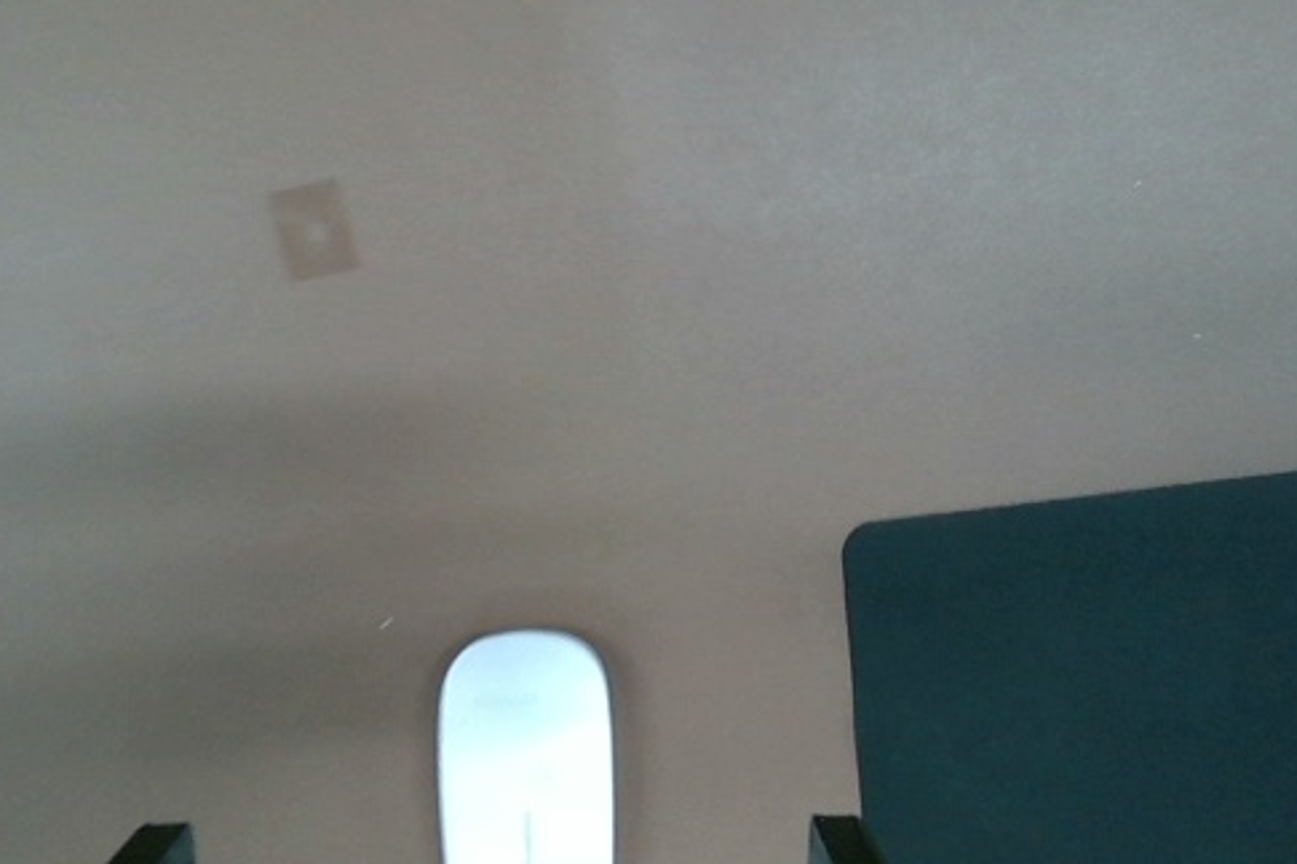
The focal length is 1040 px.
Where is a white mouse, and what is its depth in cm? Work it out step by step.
Position in the image: (525, 702)
Opposite edges: (439, 785), (611, 785)
Size in pixels = 611 - 439 = 172 px
Real size ~ 6.0 cm
Distance = focal length * real size / size in pixels = 1040 * 6.0 / 172 = 36.3 cm
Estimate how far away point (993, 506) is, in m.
0.359
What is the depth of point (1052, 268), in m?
0.346
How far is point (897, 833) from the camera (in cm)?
37.8
